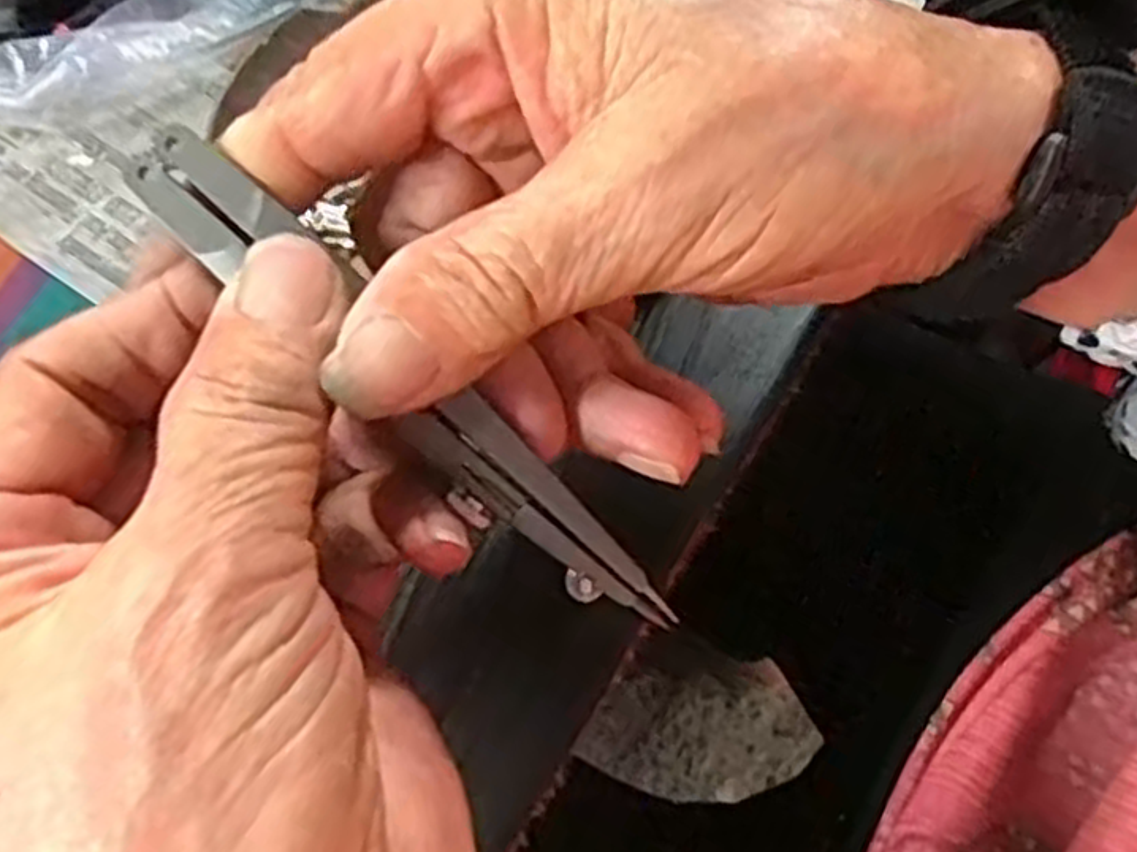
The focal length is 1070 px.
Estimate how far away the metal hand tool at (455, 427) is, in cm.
16.8
